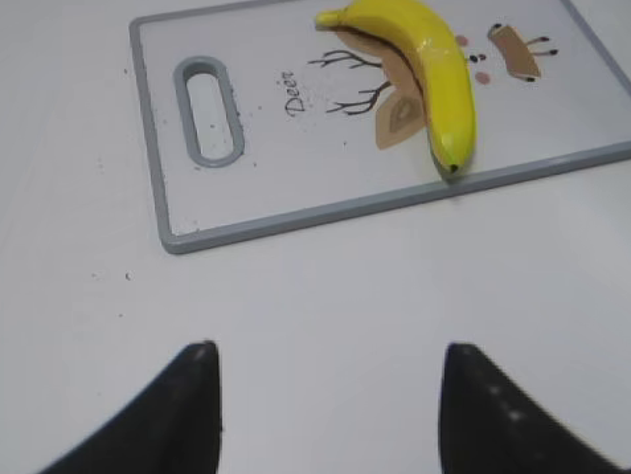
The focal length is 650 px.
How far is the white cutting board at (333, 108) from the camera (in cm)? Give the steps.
True size ≈ 35.0 cm
Endpoints: (147, 137), (615, 65)
Size in pixels = √((615 - 147)² + (137 - 65)²) = 474 px
Distance = focal length · true size / size in pixels = 650 · 35.0 / 474 = 48.0 cm
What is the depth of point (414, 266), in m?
0.403
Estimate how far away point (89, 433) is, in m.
0.343
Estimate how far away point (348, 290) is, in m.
0.392
